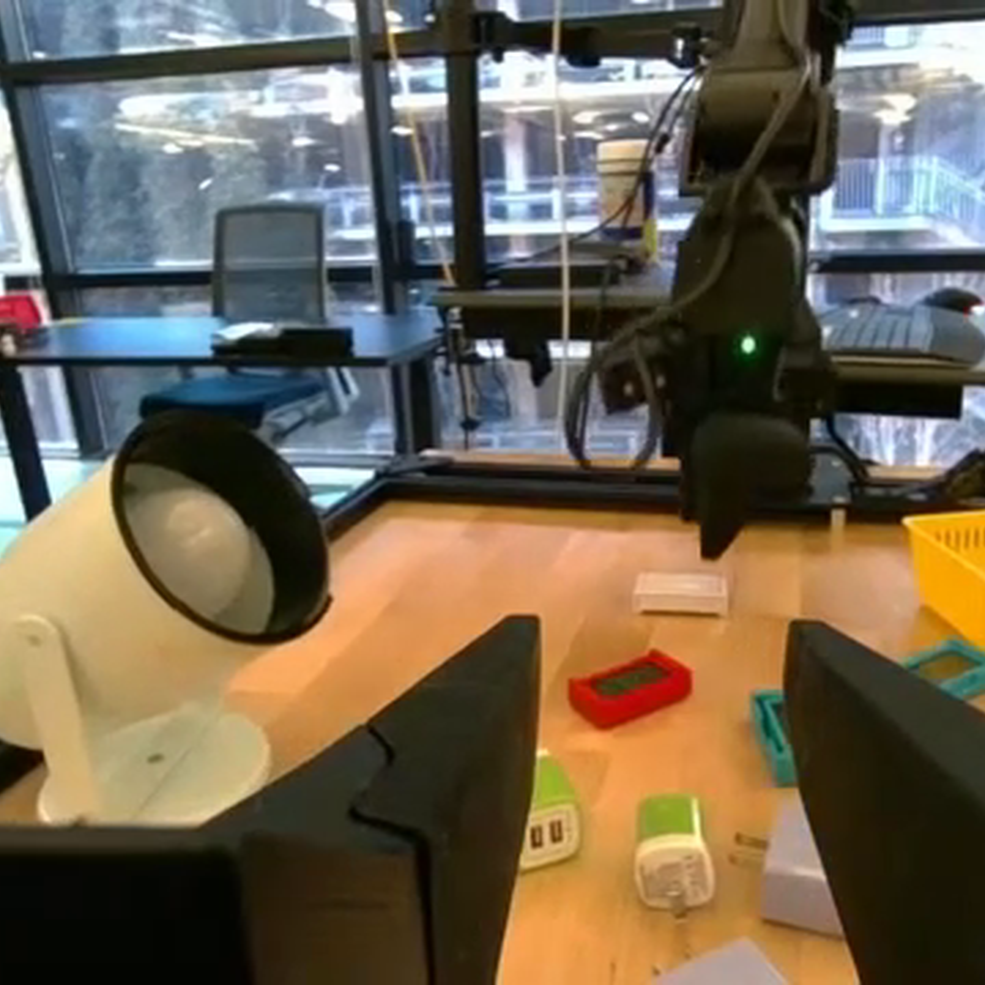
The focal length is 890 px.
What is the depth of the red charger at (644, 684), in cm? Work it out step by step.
Actual size ≈ 6.7 cm
Edges: (576, 709), (686, 669)
Size in the image = √((686 − 576)² + (709 − 669)²) = 117 px
Distance from the camera = focal length × actual size / size in the image = 890 × 6.7 / 117 = 51.0 cm
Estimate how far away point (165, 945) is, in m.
0.036
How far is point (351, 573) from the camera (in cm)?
68.4
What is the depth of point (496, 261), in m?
1.334
